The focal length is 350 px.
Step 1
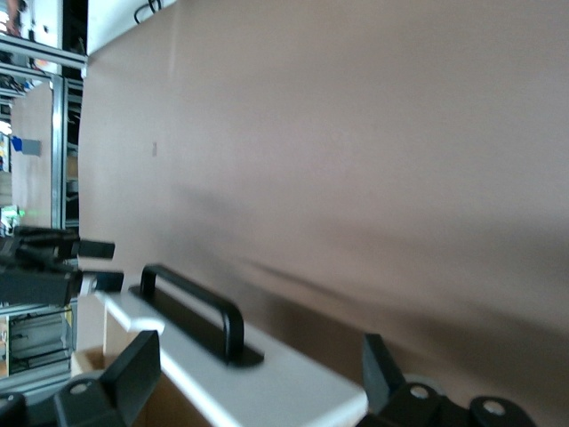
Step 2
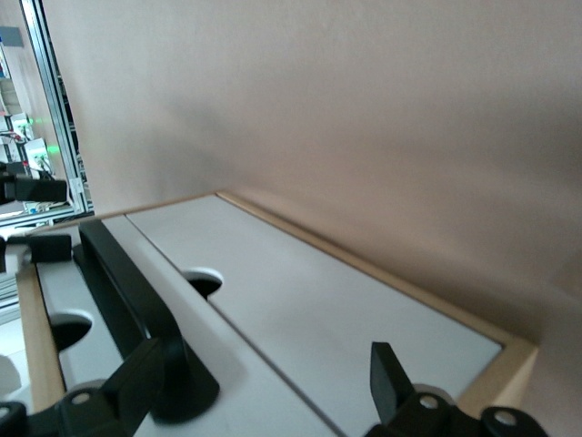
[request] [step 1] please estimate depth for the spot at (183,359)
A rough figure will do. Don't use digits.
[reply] Twenty-four centimetres
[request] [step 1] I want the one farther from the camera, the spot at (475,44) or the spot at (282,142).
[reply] The spot at (282,142)
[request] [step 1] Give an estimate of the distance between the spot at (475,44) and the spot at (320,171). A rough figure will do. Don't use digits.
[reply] Eighteen centimetres
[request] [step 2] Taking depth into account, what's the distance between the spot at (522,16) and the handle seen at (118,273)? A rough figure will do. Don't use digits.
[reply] Twenty-five centimetres
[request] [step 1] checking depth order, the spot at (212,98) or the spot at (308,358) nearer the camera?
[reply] The spot at (308,358)
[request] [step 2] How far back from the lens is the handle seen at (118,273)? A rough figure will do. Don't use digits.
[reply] Twenty-two centimetres
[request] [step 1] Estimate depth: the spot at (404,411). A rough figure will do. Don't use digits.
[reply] Ten centimetres
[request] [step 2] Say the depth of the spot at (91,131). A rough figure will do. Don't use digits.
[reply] Ninety-two centimetres
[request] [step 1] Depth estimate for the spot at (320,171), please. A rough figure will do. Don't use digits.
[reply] Thirty-seven centimetres
